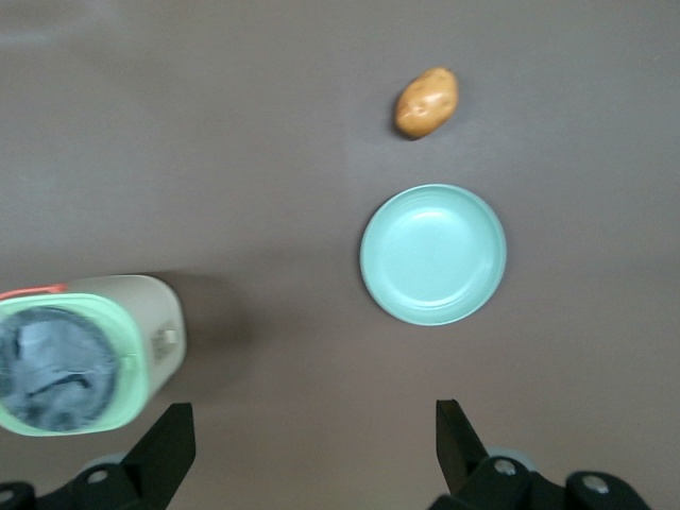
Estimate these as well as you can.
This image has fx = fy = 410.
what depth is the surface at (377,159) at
Estimated at 0.576 m.
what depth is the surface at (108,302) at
Estimated at 0.434 m.
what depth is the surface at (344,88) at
Estimated at 0.563 m.
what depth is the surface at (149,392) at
Estimated at 0.471 m.
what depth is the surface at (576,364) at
Estimated at 0.618 m.
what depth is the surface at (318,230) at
Estimated at 0.590 m.
